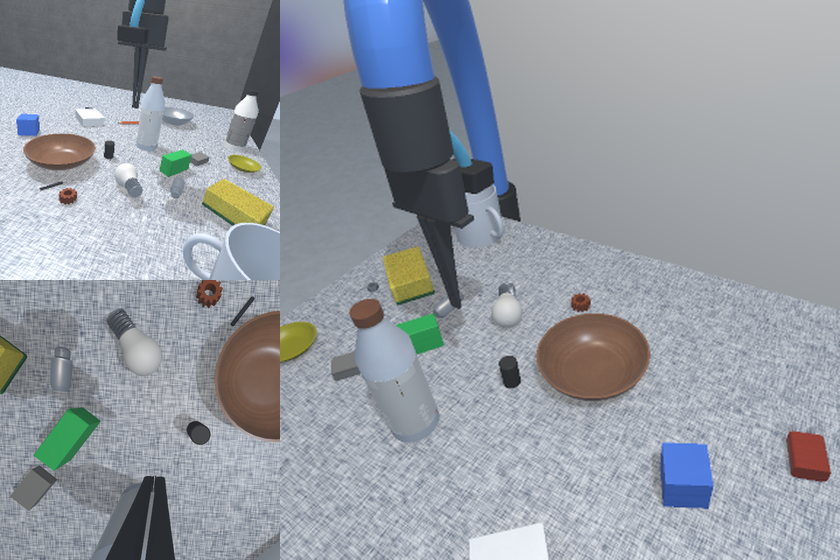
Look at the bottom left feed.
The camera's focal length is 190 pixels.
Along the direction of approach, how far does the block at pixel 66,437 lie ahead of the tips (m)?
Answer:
Looks like 0.087 metres.
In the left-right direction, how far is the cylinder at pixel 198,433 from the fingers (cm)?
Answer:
Best guess: 4.5 centimetres right.
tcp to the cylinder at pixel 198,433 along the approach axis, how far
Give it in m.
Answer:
Approximately 0.087 metres.
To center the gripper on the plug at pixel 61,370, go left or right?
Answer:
Left, as far as I can tell.
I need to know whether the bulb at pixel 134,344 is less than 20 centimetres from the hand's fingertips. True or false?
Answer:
true
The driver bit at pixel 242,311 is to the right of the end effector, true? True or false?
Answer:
true
